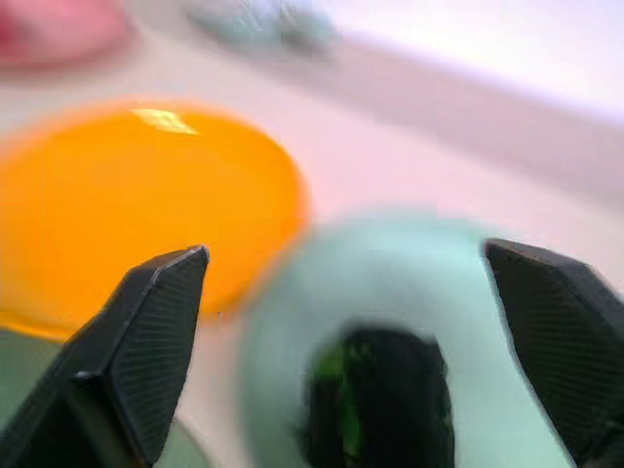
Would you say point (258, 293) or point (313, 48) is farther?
point (313, 48)

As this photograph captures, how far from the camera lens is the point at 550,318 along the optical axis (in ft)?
0.240

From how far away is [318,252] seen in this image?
20.8 centimetres

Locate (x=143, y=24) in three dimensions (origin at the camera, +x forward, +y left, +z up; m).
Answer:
(0.425, 0.182, 0.233)

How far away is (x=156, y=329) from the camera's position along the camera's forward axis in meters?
0.069

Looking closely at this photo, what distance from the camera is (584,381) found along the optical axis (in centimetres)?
6.5

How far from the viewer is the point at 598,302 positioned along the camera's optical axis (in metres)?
0.064

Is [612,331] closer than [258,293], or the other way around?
[612,331]

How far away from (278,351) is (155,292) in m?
0.107

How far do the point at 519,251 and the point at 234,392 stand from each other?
123 millimetres

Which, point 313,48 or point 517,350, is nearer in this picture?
point 517,350

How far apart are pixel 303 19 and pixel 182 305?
0.438 metres

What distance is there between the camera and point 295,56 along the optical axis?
15.99 inches

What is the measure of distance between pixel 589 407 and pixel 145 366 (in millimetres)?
75

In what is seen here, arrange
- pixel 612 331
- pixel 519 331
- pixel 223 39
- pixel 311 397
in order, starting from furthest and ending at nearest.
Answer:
1. pixel 223 39
2. pixel 311 397
3. pixel 519 331
4. pixel 612 331

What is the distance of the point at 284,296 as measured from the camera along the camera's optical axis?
18.7 cm

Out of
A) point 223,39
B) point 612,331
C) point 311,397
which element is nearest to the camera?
point 612,331

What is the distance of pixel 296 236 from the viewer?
21.1 centimetres

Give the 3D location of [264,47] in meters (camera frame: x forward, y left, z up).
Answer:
(0.415, 0.046, 0.202)

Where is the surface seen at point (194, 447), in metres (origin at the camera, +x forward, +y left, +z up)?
(0.143, 0.042, -0.080)

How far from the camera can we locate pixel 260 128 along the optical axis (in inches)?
11.87

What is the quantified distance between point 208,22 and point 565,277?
46.6 centimetres

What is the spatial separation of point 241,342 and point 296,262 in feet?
0.169
